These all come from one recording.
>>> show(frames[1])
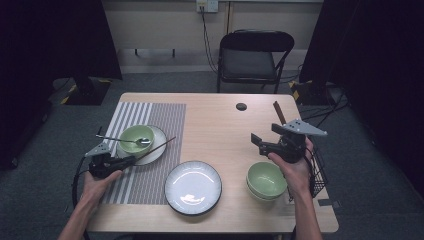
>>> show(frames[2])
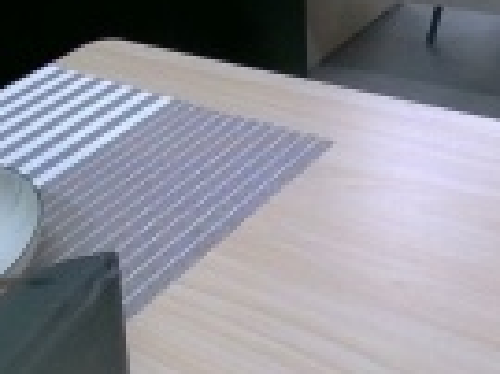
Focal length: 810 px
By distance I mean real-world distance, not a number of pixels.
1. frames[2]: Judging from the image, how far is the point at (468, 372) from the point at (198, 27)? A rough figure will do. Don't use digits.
One hundred fifty-one centimetres
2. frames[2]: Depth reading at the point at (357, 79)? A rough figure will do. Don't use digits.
Two hundred seven centimetres
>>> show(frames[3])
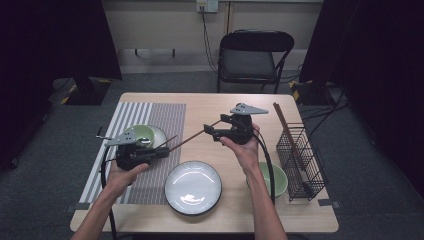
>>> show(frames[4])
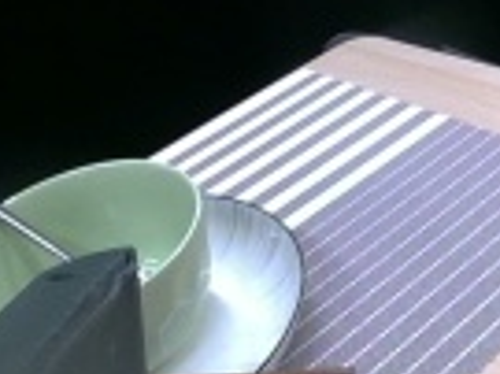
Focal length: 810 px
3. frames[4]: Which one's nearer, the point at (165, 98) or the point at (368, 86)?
The point at (368, 86)
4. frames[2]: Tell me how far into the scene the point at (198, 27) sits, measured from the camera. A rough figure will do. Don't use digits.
One hundred seventy-nine centimetres
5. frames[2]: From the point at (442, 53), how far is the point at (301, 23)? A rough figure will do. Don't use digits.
Sixty-five centimetres
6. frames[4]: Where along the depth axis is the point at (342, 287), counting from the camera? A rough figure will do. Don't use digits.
Forty centimetres
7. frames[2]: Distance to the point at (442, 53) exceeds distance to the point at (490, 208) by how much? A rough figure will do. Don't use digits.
One hundred sixty-five centimetres
